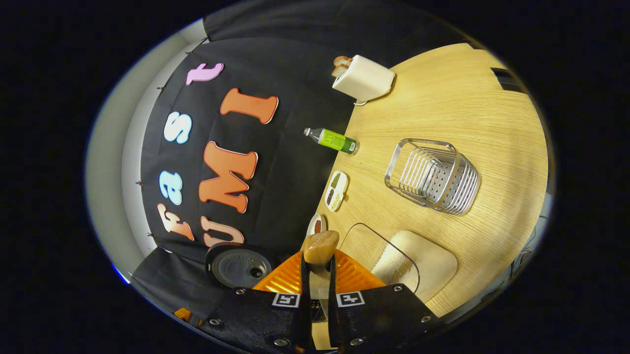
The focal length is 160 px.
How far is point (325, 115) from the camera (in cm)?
73.5
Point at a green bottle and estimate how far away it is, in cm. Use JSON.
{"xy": [332, 139], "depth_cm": 52.0}
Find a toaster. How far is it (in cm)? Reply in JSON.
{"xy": [363, 77], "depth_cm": 34.4}
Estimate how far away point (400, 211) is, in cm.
28.2
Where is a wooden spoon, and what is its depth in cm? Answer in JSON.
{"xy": [320, 248], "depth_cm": 10.5}
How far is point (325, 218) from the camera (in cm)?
71.3
